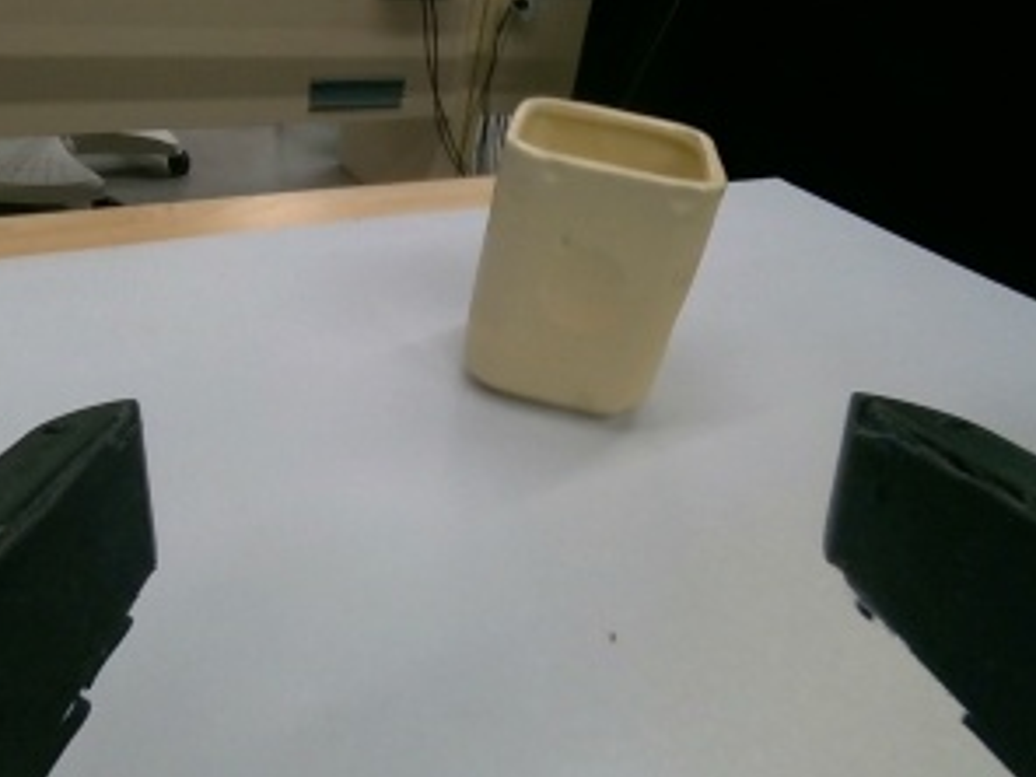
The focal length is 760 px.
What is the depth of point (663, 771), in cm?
20.5
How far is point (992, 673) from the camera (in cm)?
7.1
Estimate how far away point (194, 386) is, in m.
0.316
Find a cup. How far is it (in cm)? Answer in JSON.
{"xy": [610, 187], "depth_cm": 26.8}
